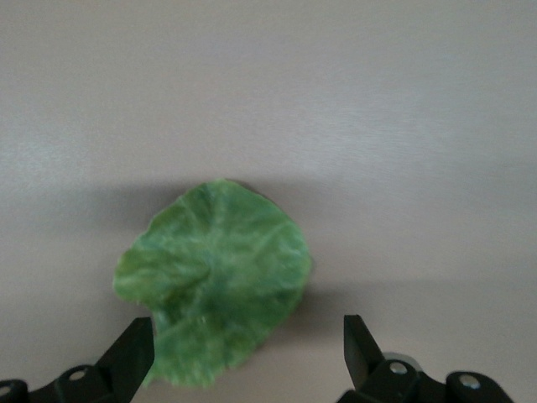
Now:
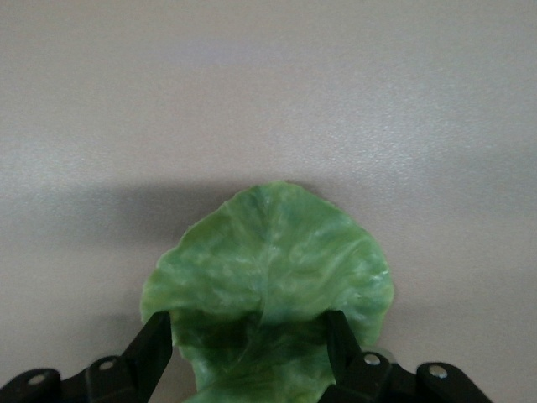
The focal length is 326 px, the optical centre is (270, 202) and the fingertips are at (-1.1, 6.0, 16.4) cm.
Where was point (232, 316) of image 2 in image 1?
[186, 281]
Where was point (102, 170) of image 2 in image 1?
[82, 166]
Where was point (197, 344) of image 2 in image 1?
[157, 301]
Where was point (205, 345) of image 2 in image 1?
[163, 301]
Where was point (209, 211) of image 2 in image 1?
[168, 204]
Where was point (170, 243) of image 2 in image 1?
[139, 226]
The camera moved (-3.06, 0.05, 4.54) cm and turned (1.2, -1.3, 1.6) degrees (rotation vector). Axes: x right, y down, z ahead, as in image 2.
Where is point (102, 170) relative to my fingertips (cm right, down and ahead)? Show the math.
Match in image 1: (82, 166)
Lens distortion: small, but the point shifts too little to triangulate reliably
Depth by eye ≈ 15.6 cm
Right of the camera = (x - centre x) * depth / focal length = (102 - 270) * 15.6 / 326 = -8.0 cm
Down from the camera = (y - centre y) * depth / focal length = (170 - 202) * 15.6 / 326 = -1.5 cm
Offset = (right, down, depth) - fingertips = (-8.0, -1.5, 15.6) - (-1.1, 6.0, 16.4) = (-6.9, -7.5, -0.8) cm
Between the fingers? no
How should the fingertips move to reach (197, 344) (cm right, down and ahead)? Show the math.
Match in image 1: (157, 301)
Lens distortion: small
Corrected for the turn = (157, 301) rotated by (-1.2, 1.3, -1.6) degrees = (167, 311)
Disparity in y = 311 - 344 = -33 px
Pixels from centre = 311 - 202 = 109 px
Depth = (focal length * move down - pixels from centre * move ahead) / disparity = (326 * 0.05 - 109 * 4.54) / (-33) = (16.3 - 494.86) / (-33) = -478.56 / (-33) = 14.5 cm
Right of the camera = (x - centre x) * depth / focal length = (197 - 270) * 14.5 / 326 = -3.2 cm
Down from the camera = (y - centre y) * depth / focal length = (344 - 202) * 14.5 / 326 = 6.3 cm
Offset = (right, down, depth) - fingertips = (-3.2, 6.3, 14.5) - (-1.1, 6.0, 16.4) = (-2.1, 0.3, -1.9) cm
Between the fingers? maybe
